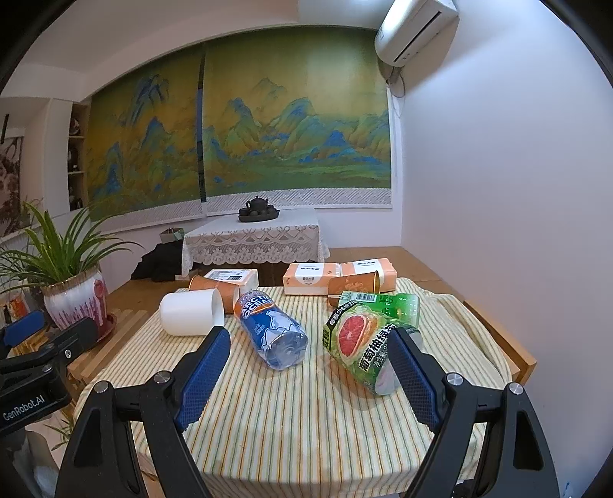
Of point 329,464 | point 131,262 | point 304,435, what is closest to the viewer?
point 329,464

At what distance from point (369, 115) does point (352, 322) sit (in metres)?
1.829

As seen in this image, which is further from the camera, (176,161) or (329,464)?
(176,161)

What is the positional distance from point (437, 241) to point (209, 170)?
1742mm

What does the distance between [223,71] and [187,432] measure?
2.206 meters

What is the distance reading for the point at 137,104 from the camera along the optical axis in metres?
1.373

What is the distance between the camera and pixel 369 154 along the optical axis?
164.9 cm

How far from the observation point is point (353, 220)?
6.018ft

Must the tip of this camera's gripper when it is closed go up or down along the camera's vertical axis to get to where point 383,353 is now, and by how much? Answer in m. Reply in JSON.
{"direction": "down", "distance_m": 0.047}

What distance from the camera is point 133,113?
140.3 centimetres

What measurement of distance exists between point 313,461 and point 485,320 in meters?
0.424

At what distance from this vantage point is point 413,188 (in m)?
1.531

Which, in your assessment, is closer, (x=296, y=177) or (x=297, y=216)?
(x=297, y=216)

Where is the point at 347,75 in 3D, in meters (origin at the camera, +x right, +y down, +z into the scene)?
(0.319, -1.511, 1.409)

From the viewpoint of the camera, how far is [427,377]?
0.073 m

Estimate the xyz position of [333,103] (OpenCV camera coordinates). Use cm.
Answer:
(20.2, -124.8, 150.3)

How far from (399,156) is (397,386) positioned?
6.044 ft

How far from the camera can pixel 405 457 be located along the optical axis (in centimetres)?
15.4

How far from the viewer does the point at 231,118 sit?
1.528 metres

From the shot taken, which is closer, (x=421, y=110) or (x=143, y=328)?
(x=143, y=328)

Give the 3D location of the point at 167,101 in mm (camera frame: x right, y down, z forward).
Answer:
(-1213, -1426, 1404)

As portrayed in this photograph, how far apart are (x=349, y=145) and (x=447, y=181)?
837 millimetres

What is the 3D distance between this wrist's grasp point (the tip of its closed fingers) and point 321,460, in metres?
0.149

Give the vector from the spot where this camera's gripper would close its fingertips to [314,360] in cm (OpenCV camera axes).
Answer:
(0.9, 9.3, 17.6)

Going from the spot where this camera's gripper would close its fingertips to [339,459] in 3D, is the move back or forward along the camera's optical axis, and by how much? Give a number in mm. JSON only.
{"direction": "forward", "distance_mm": 35}

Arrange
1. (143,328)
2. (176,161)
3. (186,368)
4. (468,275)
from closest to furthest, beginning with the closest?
(186,368) < (143,328) < (468,275) < (176,161)

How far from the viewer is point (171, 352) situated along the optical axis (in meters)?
0.309
